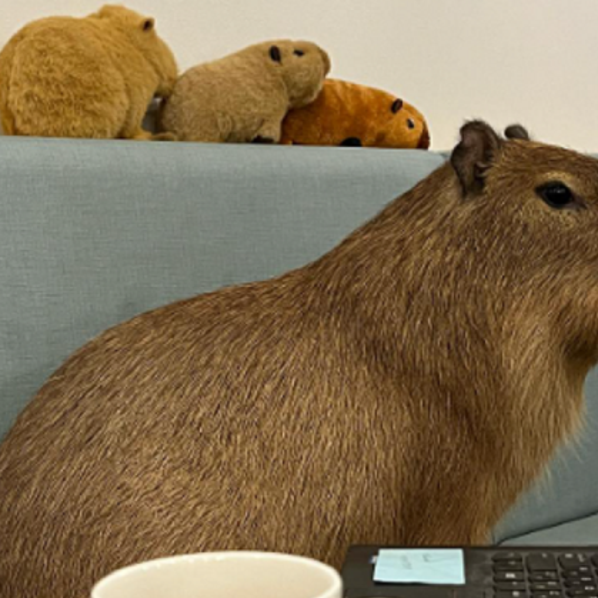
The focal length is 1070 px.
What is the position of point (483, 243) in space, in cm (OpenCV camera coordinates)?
(16, -5, 92)

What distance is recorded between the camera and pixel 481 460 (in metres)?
0.92

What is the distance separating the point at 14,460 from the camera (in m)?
0.92

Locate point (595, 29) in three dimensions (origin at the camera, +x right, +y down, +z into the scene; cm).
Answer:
(60, -55, 218)

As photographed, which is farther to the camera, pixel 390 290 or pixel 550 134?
pixel 550 134

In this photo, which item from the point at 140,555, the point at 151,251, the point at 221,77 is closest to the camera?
the point at 140,555

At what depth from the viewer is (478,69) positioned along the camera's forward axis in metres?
1.97

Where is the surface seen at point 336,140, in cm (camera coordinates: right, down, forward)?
(6, -23, 161)

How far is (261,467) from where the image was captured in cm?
86

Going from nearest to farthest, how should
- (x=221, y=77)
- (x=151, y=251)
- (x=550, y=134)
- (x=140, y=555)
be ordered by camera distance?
(x=140, y=555) < (x=151, y=251) < (x=221, y=77) < (x=550, y=134)

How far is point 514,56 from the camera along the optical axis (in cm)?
204

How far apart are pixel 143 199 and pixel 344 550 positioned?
49cm

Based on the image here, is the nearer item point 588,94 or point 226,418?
point 226,418

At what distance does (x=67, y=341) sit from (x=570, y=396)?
1.72ft

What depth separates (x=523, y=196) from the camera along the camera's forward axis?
0.93m

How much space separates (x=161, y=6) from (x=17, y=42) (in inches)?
11.8

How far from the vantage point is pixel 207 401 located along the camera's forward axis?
34.6 inches

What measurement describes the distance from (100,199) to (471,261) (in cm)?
44

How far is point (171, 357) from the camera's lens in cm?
91

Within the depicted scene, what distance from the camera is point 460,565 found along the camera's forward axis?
30.2 inches

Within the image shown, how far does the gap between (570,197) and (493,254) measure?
89mm

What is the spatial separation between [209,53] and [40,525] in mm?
925

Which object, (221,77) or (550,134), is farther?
(550,134)
